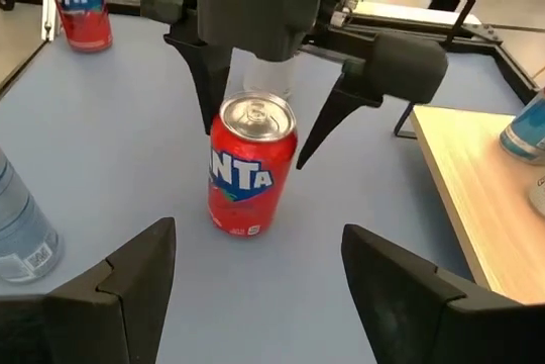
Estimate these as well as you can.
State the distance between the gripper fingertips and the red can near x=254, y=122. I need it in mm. 127
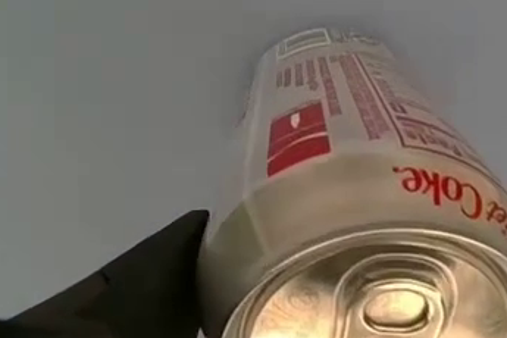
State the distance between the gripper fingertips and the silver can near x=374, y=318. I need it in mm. 34
